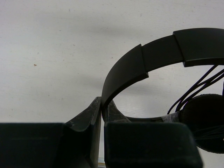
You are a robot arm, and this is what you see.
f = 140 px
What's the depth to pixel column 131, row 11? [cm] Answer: 31.6
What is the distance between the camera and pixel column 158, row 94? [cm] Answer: 32.4
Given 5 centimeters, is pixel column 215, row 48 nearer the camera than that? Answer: No
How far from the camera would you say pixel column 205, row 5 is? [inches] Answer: 12.2
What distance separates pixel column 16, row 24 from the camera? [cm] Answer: 32.7
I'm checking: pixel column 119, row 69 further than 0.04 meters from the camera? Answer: Yes
